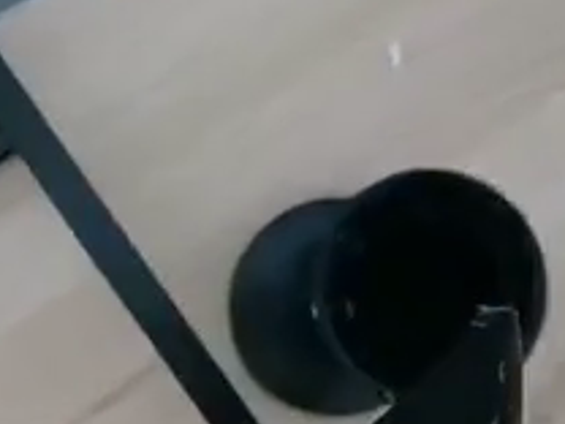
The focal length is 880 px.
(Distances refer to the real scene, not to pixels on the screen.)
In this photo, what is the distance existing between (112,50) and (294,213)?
0.077 m

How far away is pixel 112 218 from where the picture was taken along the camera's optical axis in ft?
0.862

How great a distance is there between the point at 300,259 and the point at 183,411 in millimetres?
177

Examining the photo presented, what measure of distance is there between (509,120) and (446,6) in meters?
0.045

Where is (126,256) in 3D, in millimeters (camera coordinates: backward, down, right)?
(-259, 12, -41)

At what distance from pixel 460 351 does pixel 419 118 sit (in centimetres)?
20.9

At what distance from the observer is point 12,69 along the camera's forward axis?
28.9 centimetres

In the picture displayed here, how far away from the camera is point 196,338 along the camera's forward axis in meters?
0.259

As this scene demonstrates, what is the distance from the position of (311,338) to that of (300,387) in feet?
0.053

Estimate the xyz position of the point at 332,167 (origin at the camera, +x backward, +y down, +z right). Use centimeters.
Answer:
(-29.0, -1.5, 1.7)

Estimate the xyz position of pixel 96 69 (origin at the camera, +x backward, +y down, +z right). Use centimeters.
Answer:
(-29.1, -4.5, -5.6)

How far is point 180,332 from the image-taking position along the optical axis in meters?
0.257

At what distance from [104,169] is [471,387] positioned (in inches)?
8.63

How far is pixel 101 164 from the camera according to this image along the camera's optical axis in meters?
0.286

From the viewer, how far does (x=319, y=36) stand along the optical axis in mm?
295

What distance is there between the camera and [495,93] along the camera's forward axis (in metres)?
0.295

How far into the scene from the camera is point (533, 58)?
29.7 cm

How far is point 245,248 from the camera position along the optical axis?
28.5 cm
